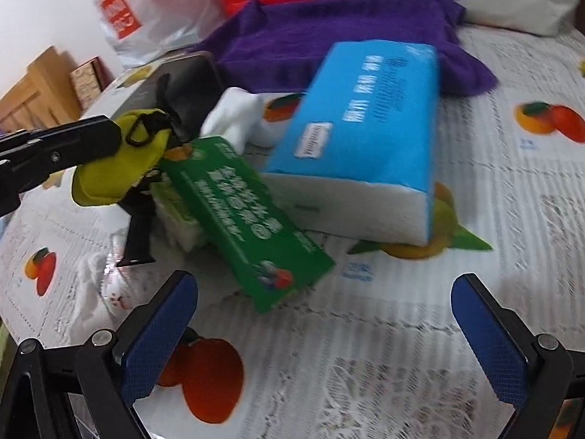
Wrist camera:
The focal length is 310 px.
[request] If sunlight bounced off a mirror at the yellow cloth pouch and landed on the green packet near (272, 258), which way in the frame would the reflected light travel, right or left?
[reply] Right.
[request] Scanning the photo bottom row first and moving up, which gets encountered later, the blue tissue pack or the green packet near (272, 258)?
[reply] The blue tissue pack.
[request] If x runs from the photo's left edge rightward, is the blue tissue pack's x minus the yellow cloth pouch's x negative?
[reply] No.
